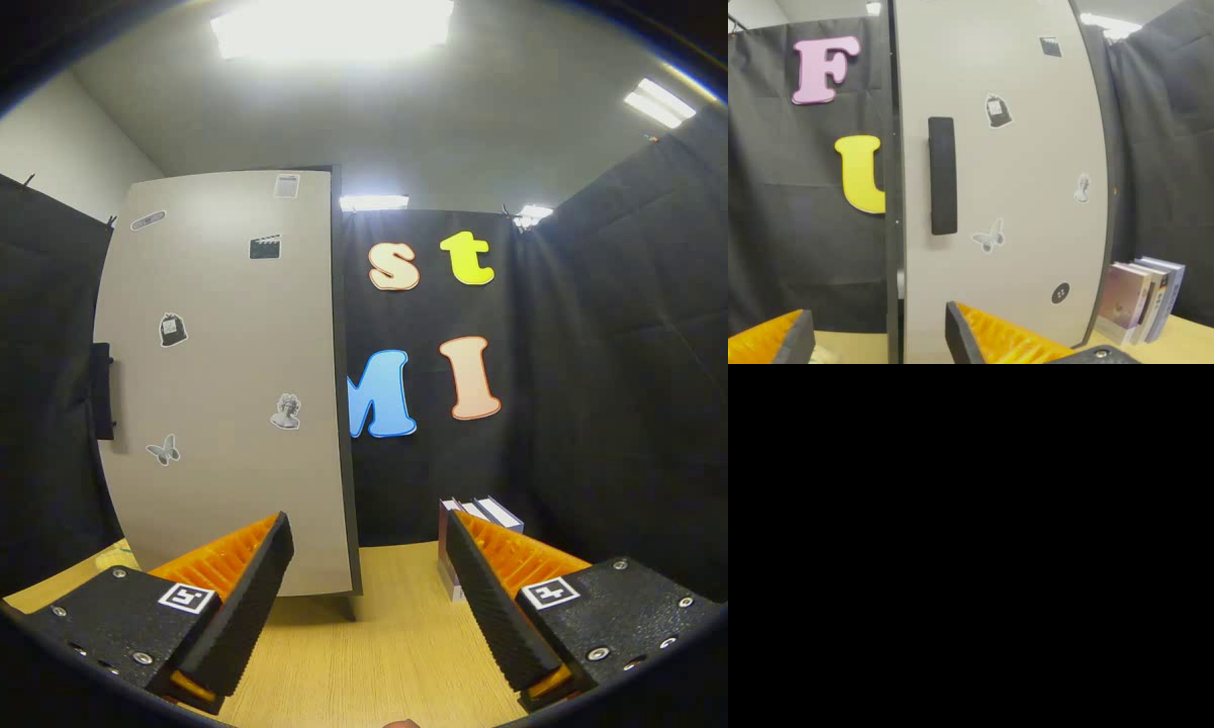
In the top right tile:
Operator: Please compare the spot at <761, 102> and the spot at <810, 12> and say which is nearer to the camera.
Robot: spot at <761, 102>
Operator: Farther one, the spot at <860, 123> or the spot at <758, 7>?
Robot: spot at <758, 7>
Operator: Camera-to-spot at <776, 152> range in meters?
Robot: 0.92
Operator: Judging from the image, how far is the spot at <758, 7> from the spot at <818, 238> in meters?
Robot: 2.27
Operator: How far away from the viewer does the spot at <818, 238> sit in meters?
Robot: 0.92
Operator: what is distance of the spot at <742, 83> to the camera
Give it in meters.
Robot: 0.92
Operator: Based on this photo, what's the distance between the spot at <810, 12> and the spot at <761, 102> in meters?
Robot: 2.28
